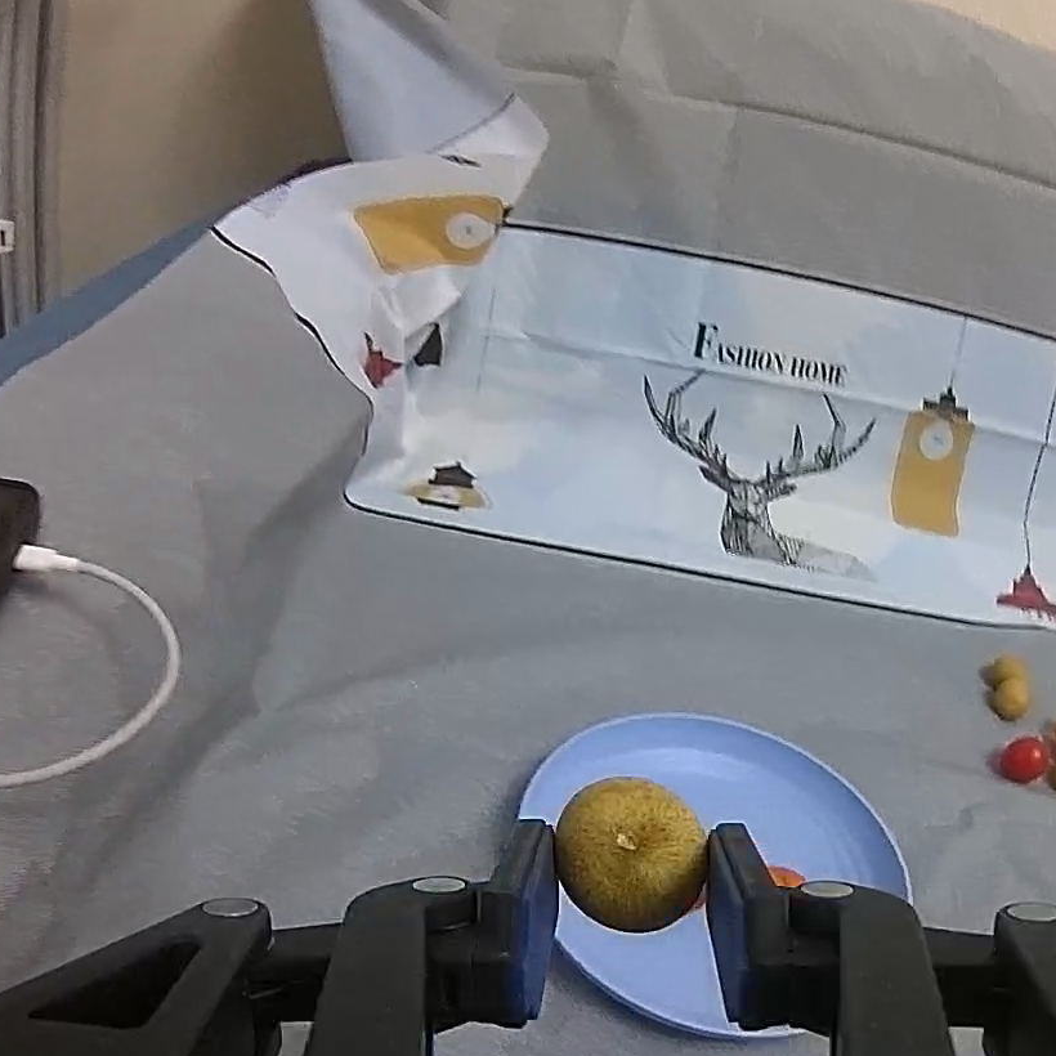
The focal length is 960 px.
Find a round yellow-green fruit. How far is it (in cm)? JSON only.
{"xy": [626, 842], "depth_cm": 13.3}
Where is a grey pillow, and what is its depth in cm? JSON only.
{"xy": [922, 138], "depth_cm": 66.3}
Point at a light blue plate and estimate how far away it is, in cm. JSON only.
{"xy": [730, 765], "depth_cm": 51.0}
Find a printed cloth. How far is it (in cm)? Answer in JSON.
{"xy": [922, 473], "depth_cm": 77.2}
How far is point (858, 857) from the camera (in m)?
0.475
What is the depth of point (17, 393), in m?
0.344
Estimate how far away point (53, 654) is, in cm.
28.2
